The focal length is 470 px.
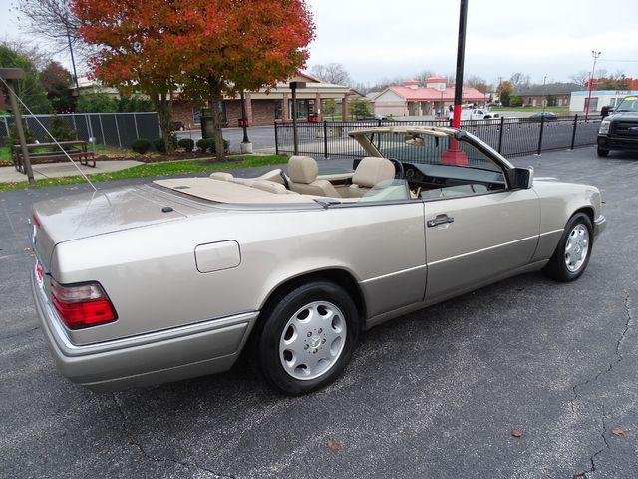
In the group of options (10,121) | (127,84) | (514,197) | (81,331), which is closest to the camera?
(81,331)

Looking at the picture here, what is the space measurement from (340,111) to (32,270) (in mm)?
59940

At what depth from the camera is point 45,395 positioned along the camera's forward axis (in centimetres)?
291

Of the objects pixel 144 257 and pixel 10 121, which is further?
pixel 10 121

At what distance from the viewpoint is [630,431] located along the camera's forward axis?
250cm

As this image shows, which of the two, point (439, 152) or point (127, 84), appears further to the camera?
point (127, 84)

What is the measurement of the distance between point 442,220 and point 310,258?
3.64ft

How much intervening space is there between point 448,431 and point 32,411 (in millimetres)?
2383

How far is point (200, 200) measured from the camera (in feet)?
9.36

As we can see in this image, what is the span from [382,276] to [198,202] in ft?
4.01

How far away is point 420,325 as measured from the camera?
3.79 meters

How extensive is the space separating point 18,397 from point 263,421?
1557 millimetres

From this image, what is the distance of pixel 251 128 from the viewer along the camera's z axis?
138 ft

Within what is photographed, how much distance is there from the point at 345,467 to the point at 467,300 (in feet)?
7.72

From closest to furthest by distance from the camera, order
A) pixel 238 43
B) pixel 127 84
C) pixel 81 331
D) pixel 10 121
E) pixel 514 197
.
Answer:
pixel 81 331, pixel 514 197, pixel 238 43, pixel 127 84, pixel 10 121

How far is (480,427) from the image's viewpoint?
8.38 ft

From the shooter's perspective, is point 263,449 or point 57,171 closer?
point 263,449

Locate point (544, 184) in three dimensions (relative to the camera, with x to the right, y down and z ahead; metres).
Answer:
(1.98, -0.48, 4.11)

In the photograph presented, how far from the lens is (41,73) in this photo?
127 ft

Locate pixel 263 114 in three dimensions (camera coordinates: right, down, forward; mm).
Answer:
(-5456, -12338, 46312)

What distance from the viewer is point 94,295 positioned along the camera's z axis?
83.1 inches

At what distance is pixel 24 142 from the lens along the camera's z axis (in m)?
11.4

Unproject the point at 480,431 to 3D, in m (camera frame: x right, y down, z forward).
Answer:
(0.87, 1.03, 2.52)
